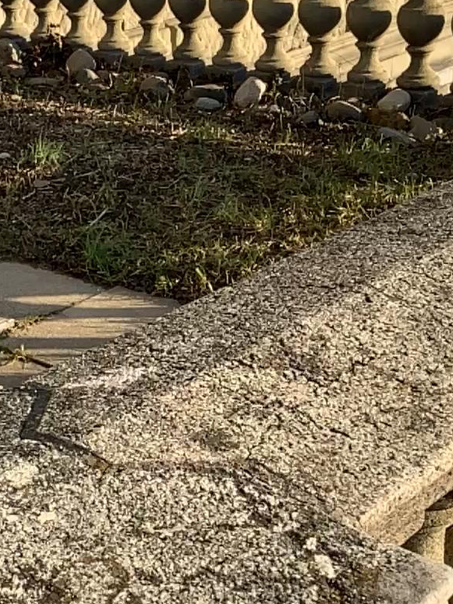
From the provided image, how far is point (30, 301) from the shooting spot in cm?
313

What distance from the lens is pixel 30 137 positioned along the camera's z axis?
15.5ft

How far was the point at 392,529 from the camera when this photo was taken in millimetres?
887

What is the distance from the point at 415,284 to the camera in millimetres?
1182

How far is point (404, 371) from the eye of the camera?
1.03m

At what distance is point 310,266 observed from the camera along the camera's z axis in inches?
47.4

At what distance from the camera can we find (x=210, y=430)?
36.4 inches

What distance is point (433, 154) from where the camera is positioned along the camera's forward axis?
4.45m
